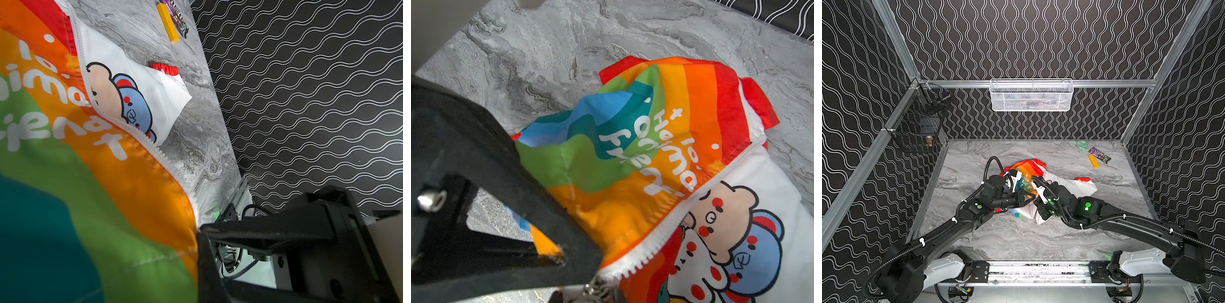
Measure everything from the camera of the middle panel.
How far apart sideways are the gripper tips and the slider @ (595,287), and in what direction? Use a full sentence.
The TCP must translate sideways to align with the slider @ (595,287), by 0.5 cm to the right.
